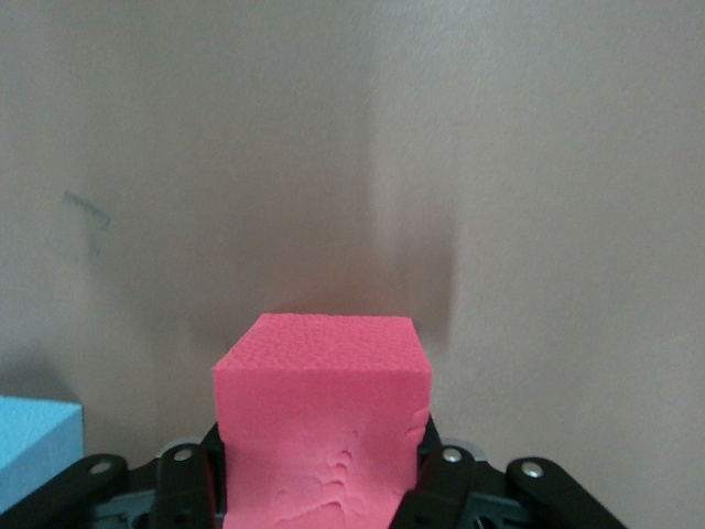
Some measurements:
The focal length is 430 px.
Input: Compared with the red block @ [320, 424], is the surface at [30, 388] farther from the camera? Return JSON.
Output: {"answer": true}
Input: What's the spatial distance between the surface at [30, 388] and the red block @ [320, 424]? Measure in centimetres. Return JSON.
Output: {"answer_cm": 14.3}
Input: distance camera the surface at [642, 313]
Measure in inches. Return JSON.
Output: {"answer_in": 6.8}
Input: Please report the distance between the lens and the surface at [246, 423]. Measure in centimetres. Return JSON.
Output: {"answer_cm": 11.4}
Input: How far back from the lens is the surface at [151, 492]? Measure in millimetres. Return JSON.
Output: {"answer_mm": 105}
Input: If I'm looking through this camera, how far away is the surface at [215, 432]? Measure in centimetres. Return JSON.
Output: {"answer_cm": 12.8}
